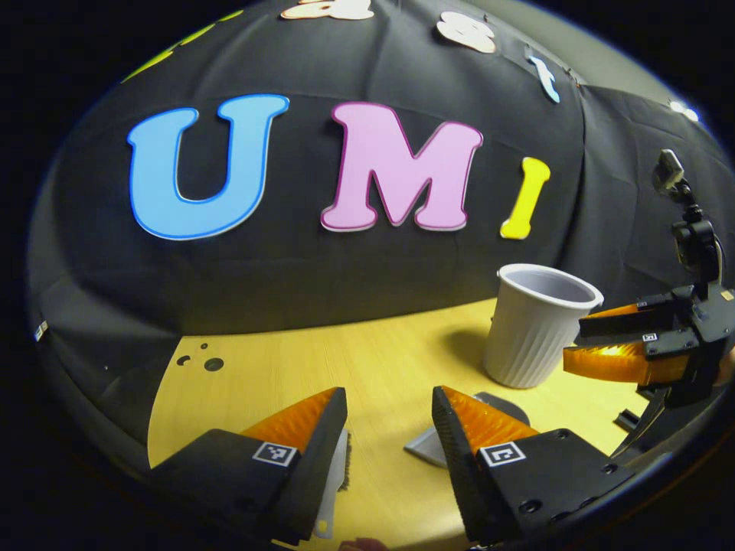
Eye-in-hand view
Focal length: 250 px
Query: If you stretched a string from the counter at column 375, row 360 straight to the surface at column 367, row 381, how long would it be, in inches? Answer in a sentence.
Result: A string stretched from the counter at column 375, row 360 to the surface at column 367, row 381 would measure 2.8 inches.
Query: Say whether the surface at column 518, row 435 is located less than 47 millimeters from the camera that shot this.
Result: no
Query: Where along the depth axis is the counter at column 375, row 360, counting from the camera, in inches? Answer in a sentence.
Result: Seen from the camera, the counter at column 375, row 360 lies at a depth of 20.1 inches.
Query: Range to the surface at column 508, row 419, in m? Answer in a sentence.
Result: From the lens, the surface at column 508, row 419 is about 0.082 meters away.
